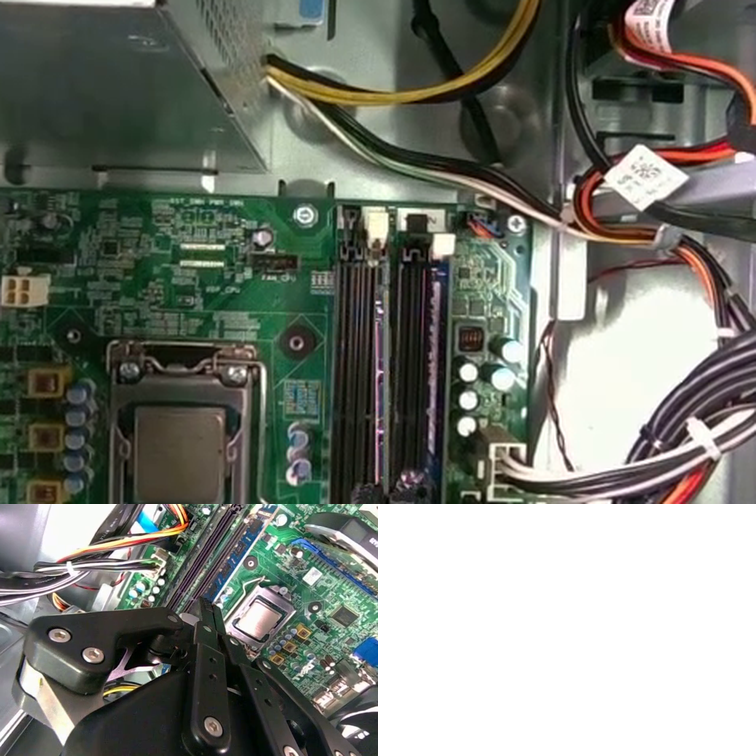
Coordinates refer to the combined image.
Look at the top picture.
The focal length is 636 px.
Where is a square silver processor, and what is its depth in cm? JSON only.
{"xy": [181, 453], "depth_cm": 20.9}
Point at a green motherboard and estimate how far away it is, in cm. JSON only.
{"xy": [208, 270], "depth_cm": 21.5}
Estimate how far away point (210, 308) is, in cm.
21.5
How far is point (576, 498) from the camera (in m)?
0.178
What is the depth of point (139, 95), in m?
0.117
